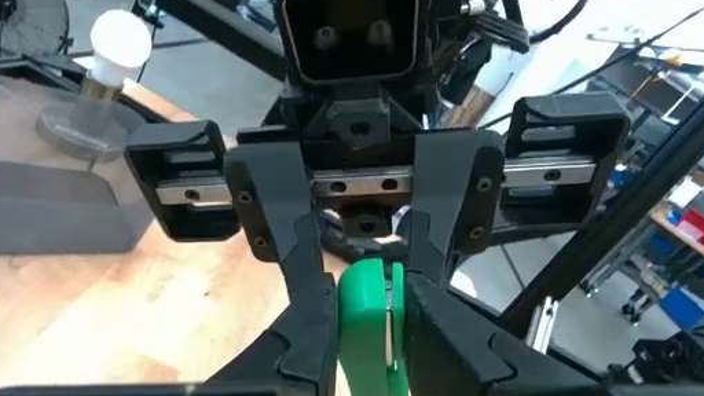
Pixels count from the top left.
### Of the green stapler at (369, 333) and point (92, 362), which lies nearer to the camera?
Pretty sure it's the green stapler at (369, 333).

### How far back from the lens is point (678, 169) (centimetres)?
Estimated at 53.1cm.

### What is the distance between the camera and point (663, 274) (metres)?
That's 3.872m.

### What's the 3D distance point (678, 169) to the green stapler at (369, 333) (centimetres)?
Around 57.3cm, point to point.

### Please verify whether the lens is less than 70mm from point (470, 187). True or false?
false

